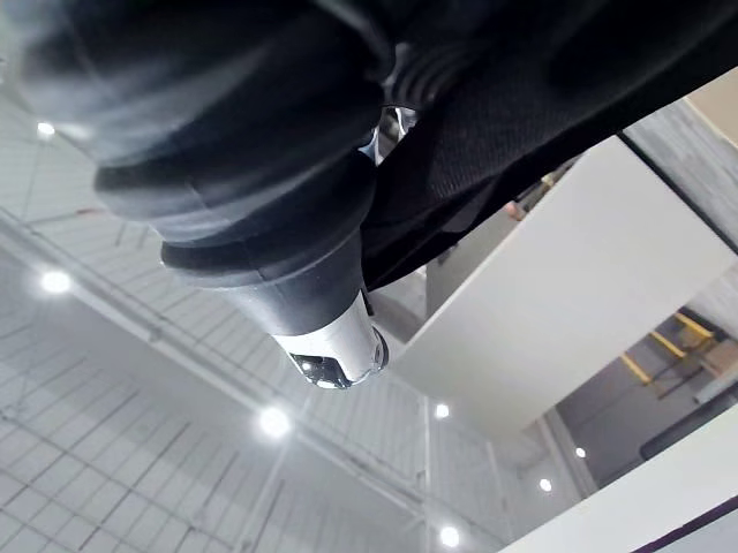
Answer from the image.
1. How far is the point at (x=243, y=302) from where the picture was taken (mm)?
69 mm
2. How far is the point at (x=263, y=66) from where the picture was taken (mm)?
41 mm
3. How far is the point at (x=491, y=86) from where the picture was taken (mm)?
49 mm
4. How far is the point at (x=263, y=160) from where the picture was taken (mm)?
49 mm
